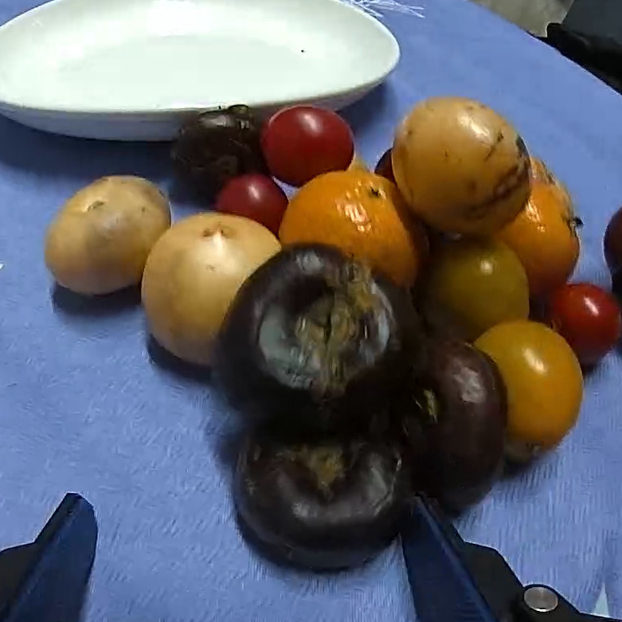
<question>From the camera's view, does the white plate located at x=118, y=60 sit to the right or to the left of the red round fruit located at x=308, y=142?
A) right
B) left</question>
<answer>B</answer>
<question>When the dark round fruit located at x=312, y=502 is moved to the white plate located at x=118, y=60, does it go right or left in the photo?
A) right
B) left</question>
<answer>B</answer>
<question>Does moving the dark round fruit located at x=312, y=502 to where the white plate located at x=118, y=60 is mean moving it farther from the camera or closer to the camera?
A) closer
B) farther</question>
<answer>B</answer>
